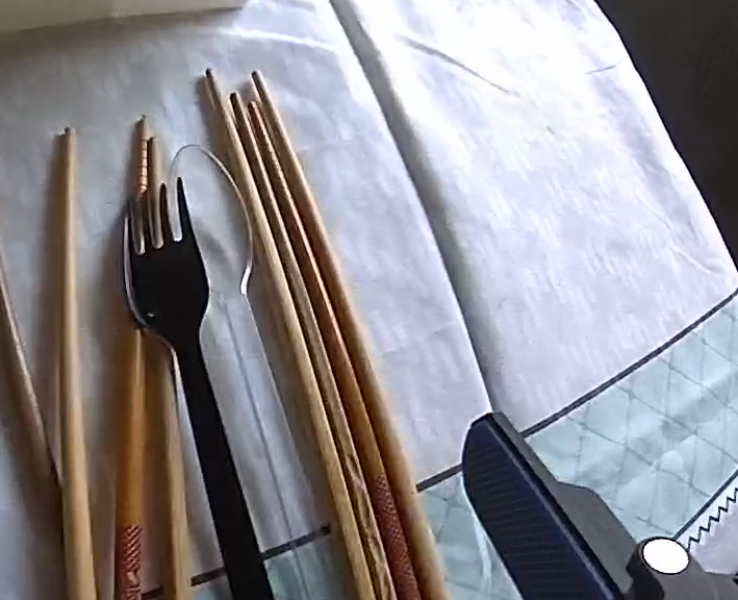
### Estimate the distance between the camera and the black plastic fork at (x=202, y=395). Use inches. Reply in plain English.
The camera sees the black plastic fork at (x=202, y=395) at a depth of 7.5 inches.

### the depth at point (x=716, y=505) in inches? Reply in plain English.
From the viewpoint of this photo, point (x=716, y=505) is 11.1 inches away.

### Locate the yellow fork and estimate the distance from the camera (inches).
No yellow fork in view, so I can't say.

